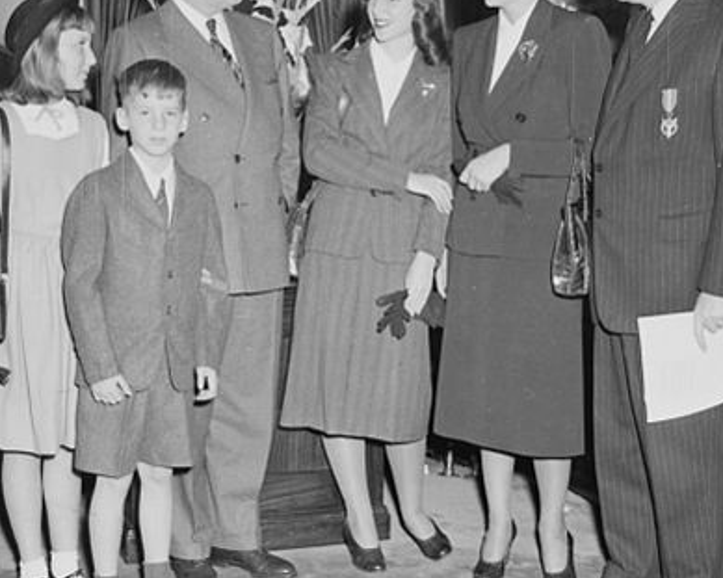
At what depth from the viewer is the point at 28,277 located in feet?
11.0

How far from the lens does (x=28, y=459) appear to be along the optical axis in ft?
11.4

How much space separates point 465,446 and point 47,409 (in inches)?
76.8

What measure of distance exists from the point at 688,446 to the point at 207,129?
55.7 inches

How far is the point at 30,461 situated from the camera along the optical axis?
3487mm

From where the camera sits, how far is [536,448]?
361cm

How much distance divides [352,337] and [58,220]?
85 centimetres

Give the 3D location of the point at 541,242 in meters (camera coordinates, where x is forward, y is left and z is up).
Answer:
(3.53, -0.45, 0.12)

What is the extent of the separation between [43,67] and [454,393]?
1.33 m

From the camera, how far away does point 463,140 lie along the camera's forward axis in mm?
3708

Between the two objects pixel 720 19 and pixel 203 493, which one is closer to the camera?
pixel 720 19

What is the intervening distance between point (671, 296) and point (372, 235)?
2.65 ft

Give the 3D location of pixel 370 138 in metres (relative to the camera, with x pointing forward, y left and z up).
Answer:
(3.66, -0.02, 0.39)

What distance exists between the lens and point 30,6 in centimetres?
334

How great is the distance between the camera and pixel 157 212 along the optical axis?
3319mm

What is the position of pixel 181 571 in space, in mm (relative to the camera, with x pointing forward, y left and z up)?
(3766, 478, -749)

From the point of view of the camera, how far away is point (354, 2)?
807 centimetres

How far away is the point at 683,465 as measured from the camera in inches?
134

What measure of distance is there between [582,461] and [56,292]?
6.58 feet
